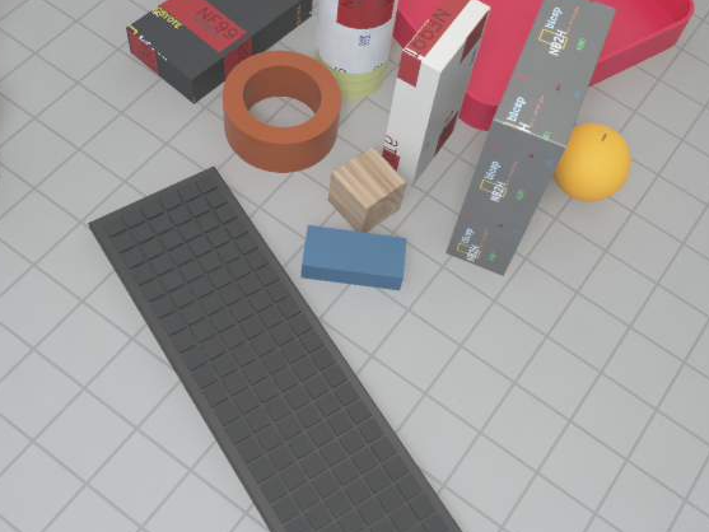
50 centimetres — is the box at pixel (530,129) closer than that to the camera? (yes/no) no
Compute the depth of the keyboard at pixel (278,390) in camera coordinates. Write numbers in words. seventy-nine centimetres
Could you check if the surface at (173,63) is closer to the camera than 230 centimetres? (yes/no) yes
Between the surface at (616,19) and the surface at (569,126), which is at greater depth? the surface at (616,19)
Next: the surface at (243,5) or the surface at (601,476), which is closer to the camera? the surface at (601,476)
